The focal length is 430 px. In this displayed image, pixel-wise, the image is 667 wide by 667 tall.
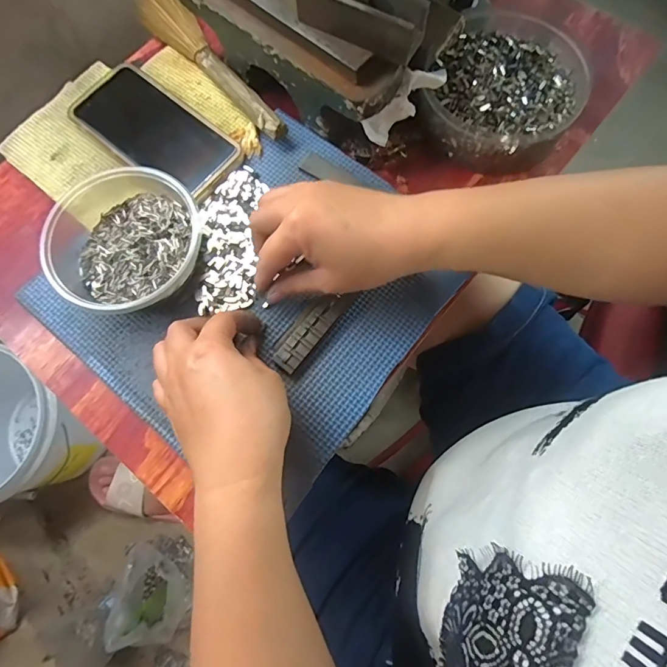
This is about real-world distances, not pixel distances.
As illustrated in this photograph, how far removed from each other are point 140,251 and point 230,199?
0.085 metres

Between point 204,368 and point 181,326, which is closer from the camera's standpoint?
point 204,368

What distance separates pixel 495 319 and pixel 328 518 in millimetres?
274

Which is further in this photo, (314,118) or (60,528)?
(60,528)

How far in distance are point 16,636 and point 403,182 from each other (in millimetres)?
948

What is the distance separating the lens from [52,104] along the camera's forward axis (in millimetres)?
404

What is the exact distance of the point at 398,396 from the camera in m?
1.046

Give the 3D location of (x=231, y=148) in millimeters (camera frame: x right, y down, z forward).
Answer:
(-89, -162, 373)

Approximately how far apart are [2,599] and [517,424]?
33.20 inches

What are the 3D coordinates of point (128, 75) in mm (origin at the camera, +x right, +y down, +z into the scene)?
(-188, -237, 393)

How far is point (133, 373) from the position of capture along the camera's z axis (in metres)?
0.329

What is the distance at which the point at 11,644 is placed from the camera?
28.37 inches

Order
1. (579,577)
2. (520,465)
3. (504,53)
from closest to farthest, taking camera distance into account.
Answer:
(579,577) < (520,465) < (504,53)

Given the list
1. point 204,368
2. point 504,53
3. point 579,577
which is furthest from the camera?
point 504,53

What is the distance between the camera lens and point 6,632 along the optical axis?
0.713 metres

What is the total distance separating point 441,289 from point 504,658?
0.230 metres

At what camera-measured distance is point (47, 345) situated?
1.144 ft

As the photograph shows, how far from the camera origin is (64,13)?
1.625 ft

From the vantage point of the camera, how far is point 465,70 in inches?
14.33

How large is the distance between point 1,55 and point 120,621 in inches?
35.27

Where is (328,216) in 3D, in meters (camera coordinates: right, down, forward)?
(-0.003, -0.071, 0.260)

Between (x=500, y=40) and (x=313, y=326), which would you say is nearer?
(x=313, y=326)

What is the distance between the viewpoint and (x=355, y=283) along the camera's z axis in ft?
0.918
